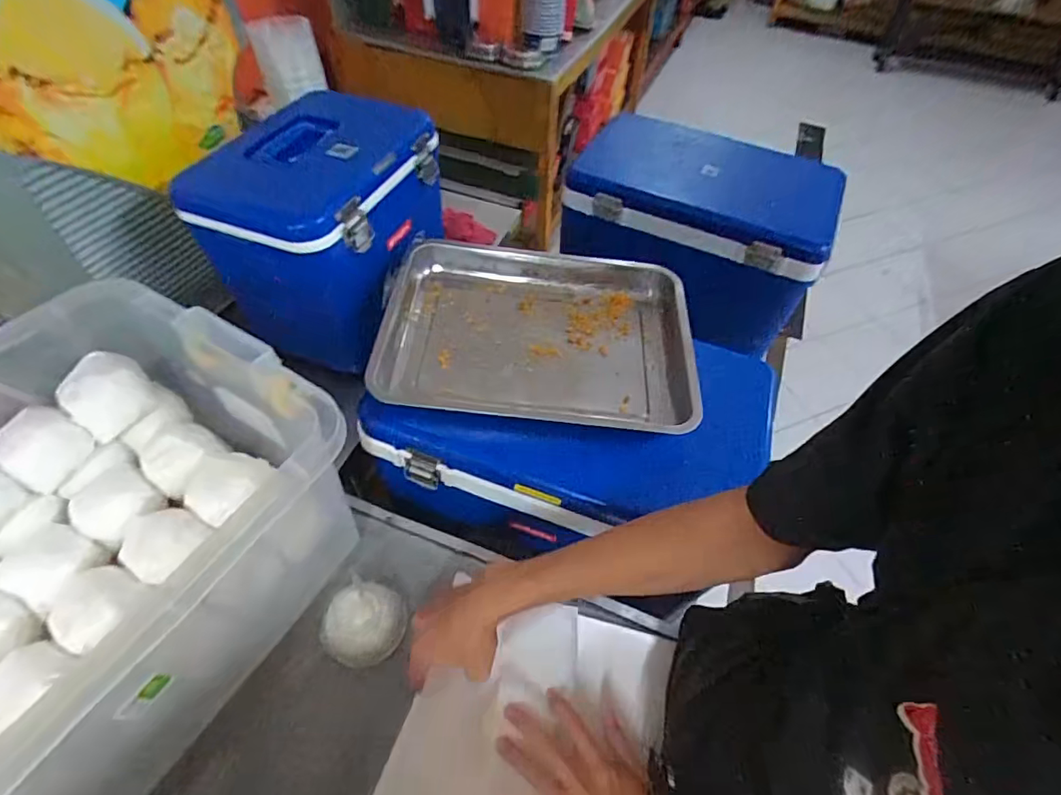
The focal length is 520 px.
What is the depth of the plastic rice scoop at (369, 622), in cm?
58.4
